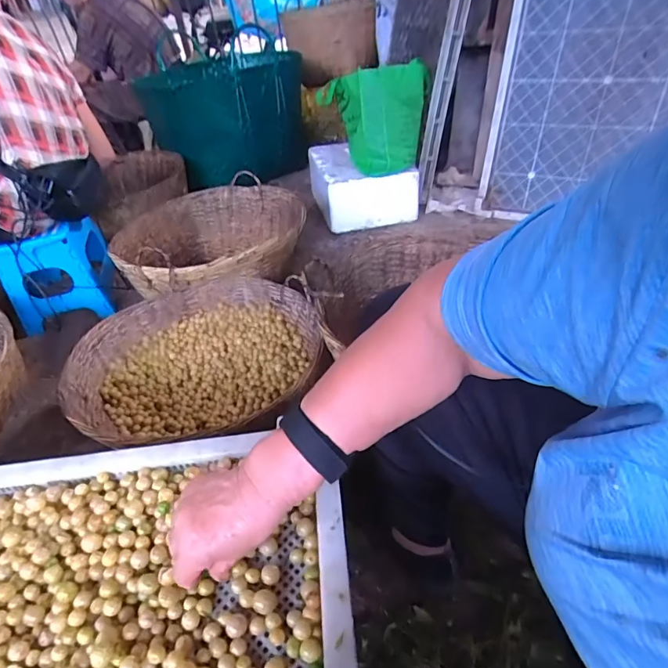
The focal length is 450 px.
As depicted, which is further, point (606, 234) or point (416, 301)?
point (416, 301)

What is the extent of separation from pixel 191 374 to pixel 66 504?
518 millimetres

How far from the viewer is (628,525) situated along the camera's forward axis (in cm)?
21.8

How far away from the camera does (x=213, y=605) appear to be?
0.401 meters

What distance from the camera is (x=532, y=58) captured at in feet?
4.338

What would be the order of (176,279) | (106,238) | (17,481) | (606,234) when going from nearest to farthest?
(606,234), (17,481), (176,279), (106,238)

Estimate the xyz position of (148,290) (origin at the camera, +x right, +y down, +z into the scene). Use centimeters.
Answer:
(-47.0, -10.0, 114.6)

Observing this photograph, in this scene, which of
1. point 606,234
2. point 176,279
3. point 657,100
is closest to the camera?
point 606,234

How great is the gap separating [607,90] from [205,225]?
118.6 centimetres

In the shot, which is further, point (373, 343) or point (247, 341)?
point (247, 341)

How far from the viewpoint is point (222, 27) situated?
234.4 cm

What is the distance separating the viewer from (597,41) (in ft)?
4.147

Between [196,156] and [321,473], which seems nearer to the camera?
[321,473]

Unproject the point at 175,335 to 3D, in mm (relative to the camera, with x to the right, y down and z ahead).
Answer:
(-374, 13, 1056)

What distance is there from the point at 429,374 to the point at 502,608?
49.0 centimetres

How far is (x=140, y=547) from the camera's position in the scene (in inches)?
16.87

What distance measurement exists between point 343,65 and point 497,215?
3.112ft

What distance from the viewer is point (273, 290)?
1.057 metres

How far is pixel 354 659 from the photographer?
1.062 ft

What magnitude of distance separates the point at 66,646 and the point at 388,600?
0.448 meters

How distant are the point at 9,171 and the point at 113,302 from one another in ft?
1.271

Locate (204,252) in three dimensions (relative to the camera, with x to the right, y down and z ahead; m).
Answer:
(-0.405, -0.241, 1.433)

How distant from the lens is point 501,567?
0.663 m
